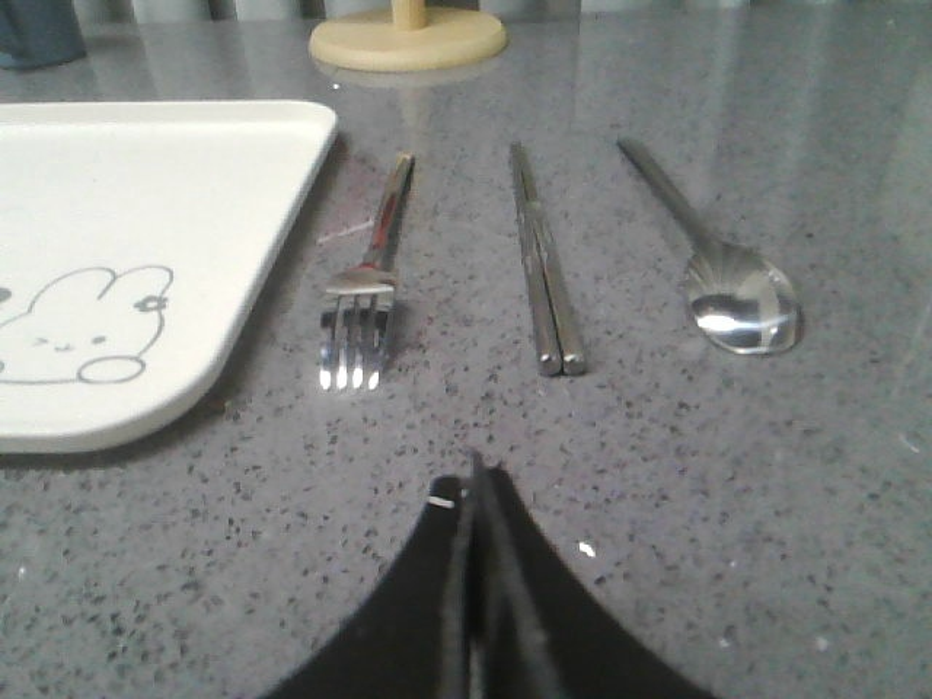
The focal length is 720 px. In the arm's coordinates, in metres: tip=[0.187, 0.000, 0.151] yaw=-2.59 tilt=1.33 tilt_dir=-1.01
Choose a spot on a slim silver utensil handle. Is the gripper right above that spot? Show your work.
Slim silver utensil handle: at (383, 241)
Spot straight below the gripper: (495, 684)
Error right in the image ≈ -0.036 m
Error up in the image ≈ 0.183 m
Image right, in the arm's axes = (cos(yaw), sin(yaw)) = (cos(-2.59), sin(-2.59)) = (-0.852, -0.524)
Image up, in the arm's axes = (-sin(yaw), cos(yaw)) = (0.524, -0.852)
Move = error right × image right + error up × image up = -0.036 × (-0.852, -0.524) + 0.183 × (0.524, -0.852) = (0.127, -0.137) m
Target = tip + move = (0.187, 0.000) + (0.127, -0.137) = (0.314, -0.137) m
Length of the move = √(0.127² + (-0.137)²) = 0.187 m
Lined up (within 0.02 m)? 0.187 ≥ 0.02, so no
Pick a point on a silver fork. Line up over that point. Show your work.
Silver fork: at (360, 291)
Spot straight below the gripper: (495, 684)
Error right in the image ≈ -0.038 m
Error up in the image ≈ 0.124 m
Image right, in the arm's axes = (cos(yaw), sin(yaw)) = (cos(-2.59), sin(-2.59)) = (-0.852, -0.524)
Image up, in the arm's axes = (-sin(yaw), cos(yaw)) = (0.524, -0.852)
Move = error right × image right + error up × image up = -0.038 × (-0.852, -0.524) + 0.124 × (0.524, -0.852) = (0.097, -0.086) m
Target = tip + move = (0.187, 0.000) + (0.097, -0.086) = (0.284, -0.086) m
Length of the move = √(0.097² + (-0.086)²) = 0.130 m
Already lined up (within 0.02 m)? 0.130 ≥ 0.02, so no
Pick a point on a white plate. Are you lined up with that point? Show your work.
White plate: at (147, 211)
Spot straight below the gripper: (495, 684)
Error right in the image ≈ -0.144 m
Error up in the image ≈ 0.218 m
Image right, in the arm's axes = (cos(yaw), sin(yaw)) = (cos(-2.59), sin(-2.59)) = (-0.852, -0.524)
Image up, in the arm's axes = (-sin(yaw), cos(yaw)) = (0.524, -0.852)
Move = error right × image right + error up × image up = -0.144 × (-0.852, -0.524) + 0.218 × (0.524, -0.852) = (0.237, -0.110) m
Target = tip + move = (0.187, 0.000) + (0.237, -0.110) = (0.424, -0.110) m
Length of the move = √(0.237² + (-0.110)²) = 0.261 m
Lined up (within 0.02 m)? 0.261 ≥ 0.02, so no
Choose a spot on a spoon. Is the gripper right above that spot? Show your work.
Spoon: at (743, 299)
Spot straight below the gripper: (495, 684)
Error right in the image ≈ 0.090 m
Error up in the image ≈ 0.130 m
Image right, in the arm's axes = (cos(yaw), sin(yaw)) = (cos(-2.59), sin(-2.59)) = (-0.852, -0.524)
Image up, in the arm's axes = (-sin(yaw), cos(yaw)) = (0.524, -0.852)
Move = error right × image right + error up × image up = 0.090 × (-0.852, -0.524) + 0.130 × (0.524, -0.852) = (-0.009, -0.158) m
Target = tip + move = (0.187, 0.000) + (-0.009, -0.158) = (0.178, -0.158) m
Length of the move = √((-0.009)² + (-0.158)²) = 0.158 m
Lined up (within 0.02 m)? 0.158 ≥ 0.02, so no
